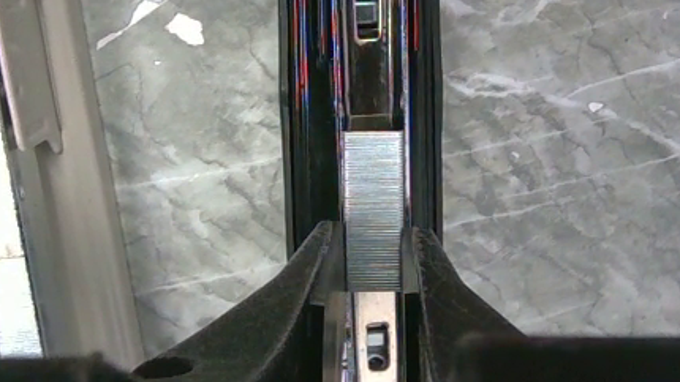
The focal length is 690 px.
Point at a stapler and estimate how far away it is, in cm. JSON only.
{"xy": [362, 16], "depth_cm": 13.9}
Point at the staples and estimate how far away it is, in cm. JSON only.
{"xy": [374, 209], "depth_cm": 14.6}
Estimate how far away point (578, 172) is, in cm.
18.5
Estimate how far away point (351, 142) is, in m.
0.14
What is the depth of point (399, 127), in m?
0.14
